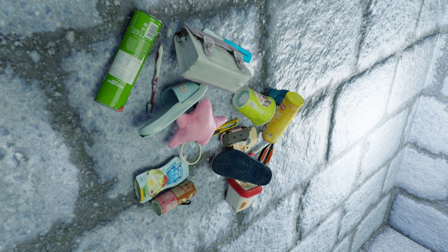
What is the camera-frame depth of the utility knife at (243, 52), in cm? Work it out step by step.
Opposite edges: (205, 28), (250, 61)
Real size parallel to the image plane ~ 17.0 cm
Apparent size = sqrt((250 - 205)**2 + (61 - 28)**2) = 56 px
Focal length ~ 320 px
Depth = focal length * real size / apparent size = 320 * 17.0 / 56 = 97.1 cm
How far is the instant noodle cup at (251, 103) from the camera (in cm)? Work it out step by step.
Opposite edges: (236, 91), (270, 119)
Real size parallel to the image plane ~ 15.1 cm
Apparent size = sqrt((270 - 236)**2 + (119 - 91)**2) = 44 px
Depth = focal length * real size / apparent size = 320 * 15.1 / 44 = 109.8 cm
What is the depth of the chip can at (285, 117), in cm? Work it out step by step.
Opposite edges: (298, 94), (265, 141)
Real size parallel to the image plane ~ 21.5 cm
Apparent size = sqrt((298 - 265)**2 + (141 - 94)**2) = 57 px
Depth = focal length * real size / apparent size = 320 * 21.5 / 57 = 120.7 cm
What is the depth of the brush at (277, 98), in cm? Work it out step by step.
Opposite edges: (265, 89), (282, 101)
Real size parallel to the image plane ~ 7.9 cm
Apparent size = sqrt((282 - 265)**2 + (101 - 89)**2) = 21 px
Depth = focal length * real size / apparent size = 320 * 7.9 / 21 = 120.4 cm
